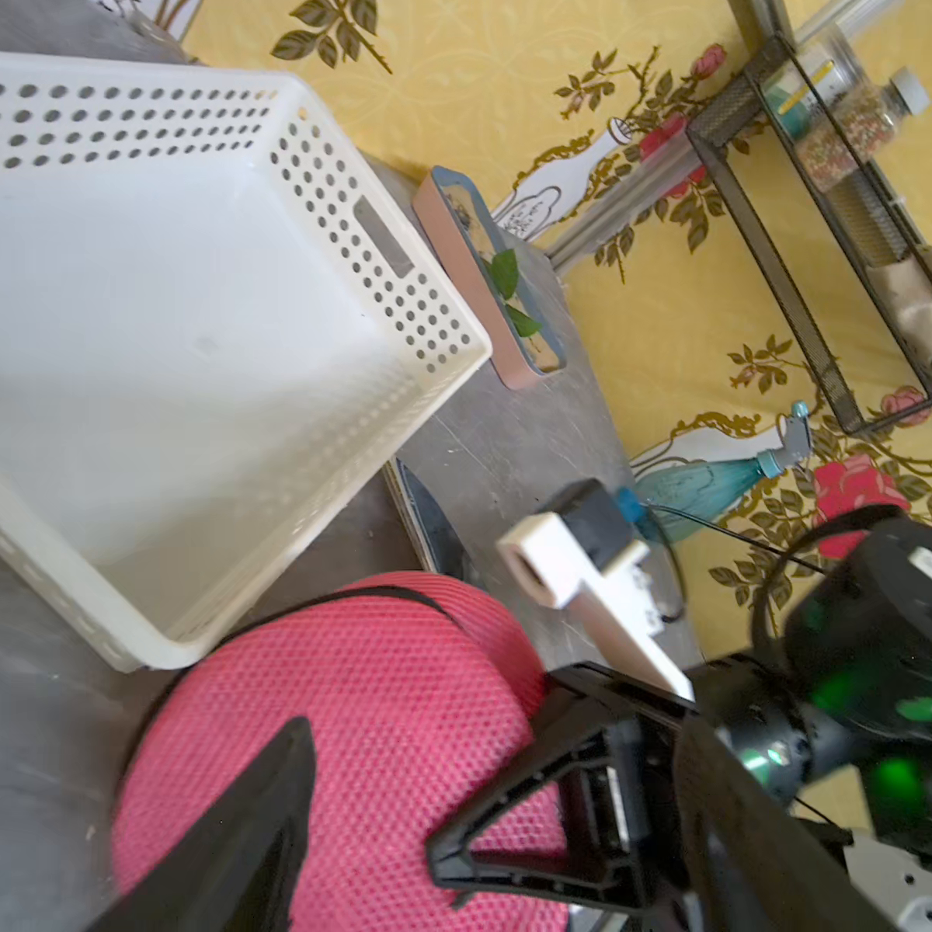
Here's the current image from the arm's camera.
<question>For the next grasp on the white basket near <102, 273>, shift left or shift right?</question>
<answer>left</answer>
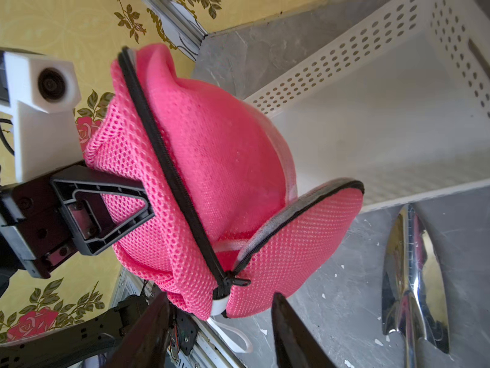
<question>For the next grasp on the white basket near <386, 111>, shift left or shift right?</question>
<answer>right</answer>
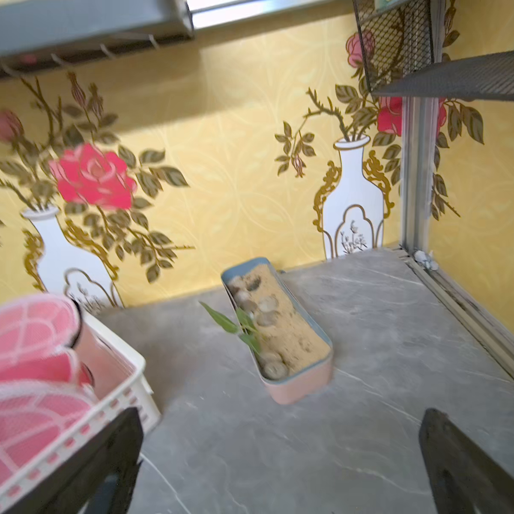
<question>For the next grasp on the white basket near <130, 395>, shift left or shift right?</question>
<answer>left</answer>
